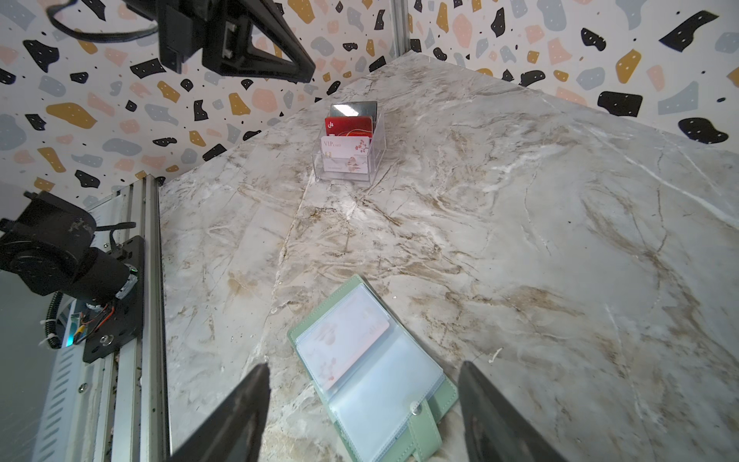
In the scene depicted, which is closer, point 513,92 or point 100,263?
point 100,263

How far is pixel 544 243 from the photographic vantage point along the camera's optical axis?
0.30m

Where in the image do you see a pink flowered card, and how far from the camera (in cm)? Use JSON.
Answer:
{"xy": [351, 332], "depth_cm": 27.4}

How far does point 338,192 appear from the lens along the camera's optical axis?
426mm

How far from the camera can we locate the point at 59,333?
14.55 inches

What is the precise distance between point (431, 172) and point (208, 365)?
0.38 m

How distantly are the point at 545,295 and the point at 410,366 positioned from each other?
155 millimetres

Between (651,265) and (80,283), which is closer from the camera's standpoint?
(651,265)

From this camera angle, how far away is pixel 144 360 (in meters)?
0.32

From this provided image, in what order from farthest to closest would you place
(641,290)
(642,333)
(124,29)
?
(124,29) → (641,290) → (642,333)

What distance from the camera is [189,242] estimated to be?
1.417ft

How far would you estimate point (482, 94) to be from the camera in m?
0.51

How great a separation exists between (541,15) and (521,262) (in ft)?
1.37

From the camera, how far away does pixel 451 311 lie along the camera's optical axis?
27.5 centimetres

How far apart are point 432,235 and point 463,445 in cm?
20.2

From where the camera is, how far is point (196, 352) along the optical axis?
310 mm

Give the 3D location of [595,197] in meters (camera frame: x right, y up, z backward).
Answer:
(0.286, 0.035, -0.320)

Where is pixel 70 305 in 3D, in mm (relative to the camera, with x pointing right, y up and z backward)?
(-451, -111, -397)
